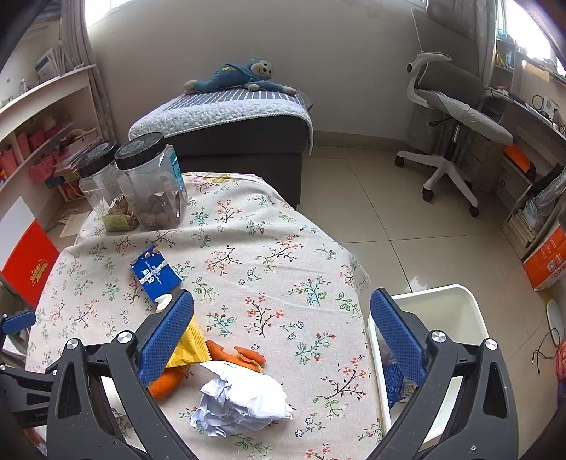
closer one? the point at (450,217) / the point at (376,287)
point at (376,287)
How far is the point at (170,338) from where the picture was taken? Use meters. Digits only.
0.078
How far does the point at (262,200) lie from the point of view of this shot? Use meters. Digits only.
0.417
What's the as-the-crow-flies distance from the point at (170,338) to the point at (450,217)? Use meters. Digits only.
1.112
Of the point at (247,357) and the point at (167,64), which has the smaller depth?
point at (247,357)
